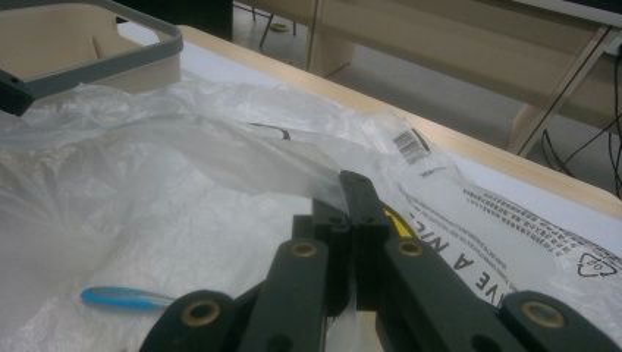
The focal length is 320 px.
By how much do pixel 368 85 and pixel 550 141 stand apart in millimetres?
1115

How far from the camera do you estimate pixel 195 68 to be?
48.3cm

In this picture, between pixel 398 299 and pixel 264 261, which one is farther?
pixel 264 261

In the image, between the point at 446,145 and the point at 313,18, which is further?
the point at 313,18

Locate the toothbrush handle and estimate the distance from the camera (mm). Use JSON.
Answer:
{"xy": [125, 298], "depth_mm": 213}

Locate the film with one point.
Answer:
(222, 147)

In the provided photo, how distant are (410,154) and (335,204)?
250 millimetres

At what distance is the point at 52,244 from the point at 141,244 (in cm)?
6.2

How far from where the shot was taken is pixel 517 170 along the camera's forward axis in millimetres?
424

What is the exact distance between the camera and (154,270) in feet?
0.76

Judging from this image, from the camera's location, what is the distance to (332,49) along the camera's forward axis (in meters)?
2.02

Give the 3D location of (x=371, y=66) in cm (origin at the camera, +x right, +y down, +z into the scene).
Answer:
(46.2, -82.5, 236.3)

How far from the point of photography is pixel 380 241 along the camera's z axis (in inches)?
3.19

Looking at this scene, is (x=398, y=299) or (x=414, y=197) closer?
(x=398, y=299)

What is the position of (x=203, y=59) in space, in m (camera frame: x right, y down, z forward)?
(-0.171, -0.190, 0.509)

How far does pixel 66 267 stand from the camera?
0.731 ft

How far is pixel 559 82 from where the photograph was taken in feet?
4.33

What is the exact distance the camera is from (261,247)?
25.7 cm

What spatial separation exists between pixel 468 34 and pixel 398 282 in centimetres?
164.0
